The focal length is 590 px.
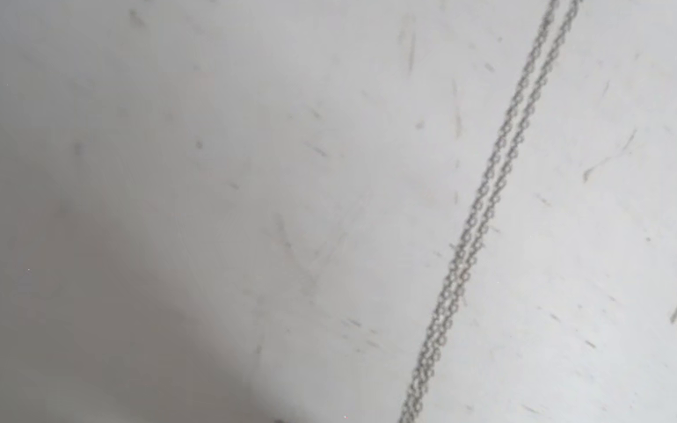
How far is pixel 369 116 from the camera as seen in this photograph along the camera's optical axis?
94 mm

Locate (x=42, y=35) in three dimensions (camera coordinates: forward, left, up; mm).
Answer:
(70, 33, 18)

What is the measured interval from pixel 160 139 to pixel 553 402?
94mm

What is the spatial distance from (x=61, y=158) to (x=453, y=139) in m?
0.062

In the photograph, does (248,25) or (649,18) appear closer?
(248,25)

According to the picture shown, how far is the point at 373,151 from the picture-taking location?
3.73 inches

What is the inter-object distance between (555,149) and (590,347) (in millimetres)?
43

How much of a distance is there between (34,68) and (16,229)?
0.057ft

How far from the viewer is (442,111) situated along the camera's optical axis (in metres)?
0.102

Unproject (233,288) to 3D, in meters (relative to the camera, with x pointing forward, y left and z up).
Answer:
(0.083, 0.015, -0.010)

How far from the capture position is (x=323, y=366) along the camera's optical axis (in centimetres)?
9.2

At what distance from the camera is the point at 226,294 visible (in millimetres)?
83

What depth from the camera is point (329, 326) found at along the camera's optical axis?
9.2cm

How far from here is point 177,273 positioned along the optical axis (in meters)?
0.079

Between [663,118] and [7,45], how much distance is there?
0.130 meters

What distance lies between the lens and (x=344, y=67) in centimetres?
9.1

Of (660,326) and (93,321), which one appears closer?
(93,321)

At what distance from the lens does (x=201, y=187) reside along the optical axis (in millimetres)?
80

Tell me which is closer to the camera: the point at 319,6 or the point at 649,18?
the point at 319,6

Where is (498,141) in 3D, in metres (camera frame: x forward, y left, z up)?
(0.109, -0.029, 0.012)
